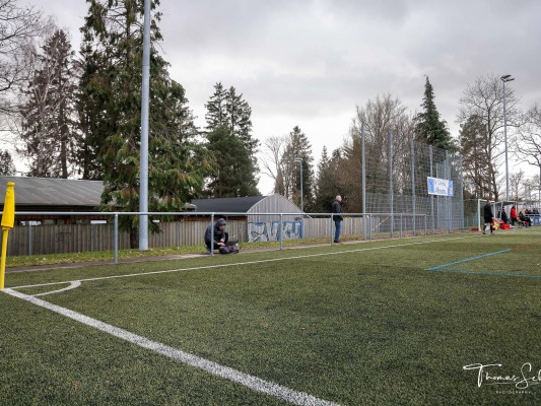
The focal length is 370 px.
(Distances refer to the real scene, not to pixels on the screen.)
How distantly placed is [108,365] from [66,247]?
17694 mm

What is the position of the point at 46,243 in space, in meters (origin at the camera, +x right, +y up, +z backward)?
(-10.17, -1.82, -17.42)

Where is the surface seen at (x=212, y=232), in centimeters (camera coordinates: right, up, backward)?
(-150, -78, -983)

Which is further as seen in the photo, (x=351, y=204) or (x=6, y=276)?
(x=351, y=204)

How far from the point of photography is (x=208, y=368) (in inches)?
88.1

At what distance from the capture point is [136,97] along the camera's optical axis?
14.9 meters

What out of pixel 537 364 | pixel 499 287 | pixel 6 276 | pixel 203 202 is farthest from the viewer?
pixel 203 202

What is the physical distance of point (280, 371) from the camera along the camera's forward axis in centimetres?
218

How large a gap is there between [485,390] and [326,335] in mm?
1181

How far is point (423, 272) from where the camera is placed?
5.94 m

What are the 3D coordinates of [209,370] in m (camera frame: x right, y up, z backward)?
(-0.35, -0.98, -2.21)

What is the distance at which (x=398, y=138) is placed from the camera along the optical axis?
33.2m

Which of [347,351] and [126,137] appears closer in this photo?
[347,351]

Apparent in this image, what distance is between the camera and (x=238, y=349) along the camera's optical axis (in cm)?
257

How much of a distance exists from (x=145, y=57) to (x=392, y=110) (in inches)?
1053

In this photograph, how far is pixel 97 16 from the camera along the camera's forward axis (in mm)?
15585

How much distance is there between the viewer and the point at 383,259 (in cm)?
795

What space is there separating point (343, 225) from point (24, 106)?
50.1 feet

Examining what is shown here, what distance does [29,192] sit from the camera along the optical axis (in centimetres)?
2014

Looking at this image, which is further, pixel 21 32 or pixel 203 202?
pixel 203 202

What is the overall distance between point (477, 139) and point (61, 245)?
3805 centimetres

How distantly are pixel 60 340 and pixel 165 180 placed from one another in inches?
475

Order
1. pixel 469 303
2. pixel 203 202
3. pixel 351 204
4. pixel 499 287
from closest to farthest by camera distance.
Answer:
pixel 469 303 → pixel 499 287 → pixel 203 202 → pixel 351 204
